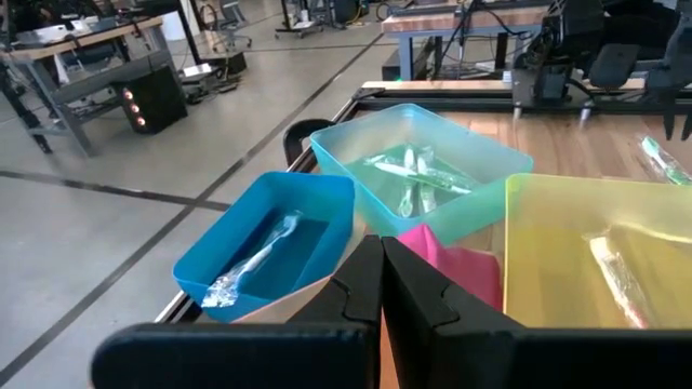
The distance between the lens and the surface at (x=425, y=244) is 32.2 cm.
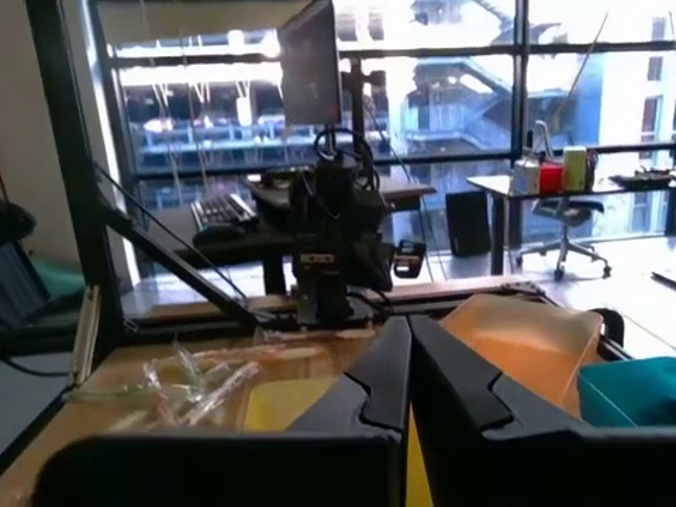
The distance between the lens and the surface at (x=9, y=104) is 325.2 cm.
